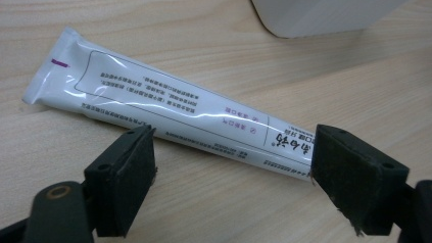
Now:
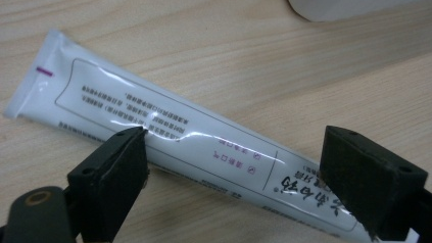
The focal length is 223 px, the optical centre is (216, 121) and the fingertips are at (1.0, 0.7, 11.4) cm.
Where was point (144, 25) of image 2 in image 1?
[154, 26]
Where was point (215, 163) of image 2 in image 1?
[225, 127]
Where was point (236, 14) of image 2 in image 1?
[225, 27]
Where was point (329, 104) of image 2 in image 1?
[297, 96]
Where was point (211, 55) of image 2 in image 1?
[208, 54]
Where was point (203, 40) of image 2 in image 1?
[201, 42]
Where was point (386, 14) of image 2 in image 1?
[325, 38]
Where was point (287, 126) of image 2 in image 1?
[269, 110]
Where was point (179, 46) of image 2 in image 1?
[182, 45]
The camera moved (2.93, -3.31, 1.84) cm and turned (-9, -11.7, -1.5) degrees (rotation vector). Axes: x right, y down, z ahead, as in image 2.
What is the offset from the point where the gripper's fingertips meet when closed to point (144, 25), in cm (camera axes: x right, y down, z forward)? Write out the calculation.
In image 1: (154, 26)
Lens distortion: small
Without the rotation = (154, 26) rotated by (9, 11.7, 1.5) degrees = (201, -16)
Disparity in x = 201 - 144 = 57 px
Pixels from centre = 201 - 216 = -15 px
Depth = (focal length * move right - pixels from centre * move ahead) / disparity = (223 * 2.93 - (-15) * 1.84) / 57 = (653.39 - (-27.6)) / 57 = 680.99 / 57 = 11.9 cm
Right of the camera = (x - centre x) * depth / focal length = (144 - 216) * 11.9 / 223 = -3.8 cm
Down from the camera = (y - centre y) * depth / focal length = (25 - 121) * 11.9 / 223 = -5.1 cm
From the fingertips = (right, down, depth) - fingertips = (-3.8, -5.1, 11.9) - (1.0, 0.7, 11.4) = (-4.8, -5.8, 0.5) cm
Is that point where the fingertips would close? no
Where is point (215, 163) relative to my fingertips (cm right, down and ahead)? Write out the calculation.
In image 1: (225, 127)
Lens distortion: small
Without the rotation = (225, 127) rotated by (9, 11.7, 1.5) degrees = (272, 92)
Disparity in y = 92 - 163 = -71 px
Pixels from centre = 92 - 121 = -29 px
Depth = (focal length * move down - pixels from centre * move ahead) / disparity = (223 * (-3.31) - (-29) * 1.84) / (-71) = (-738.13 - (-53.36)) / (-71) = -684.77 / (-71) = 9.6 cm
Right of the camera = (x - centre x) * depth / focal length = (215 - 216) * 9.6 / 223 = 0.0 cm
Down from the camera = (y - centre y) * depth / focal length = (163 - 121) * 9.6 / 223 = 1.8 cm
From the fingertips = (right, down, depth) - fingertips = (0.0, 1.8, 9.6) - (1.0, 0.7, 11.4) = (-1.0, 1.1, -1.8) cm
Is that point where the fingertips would close? yes
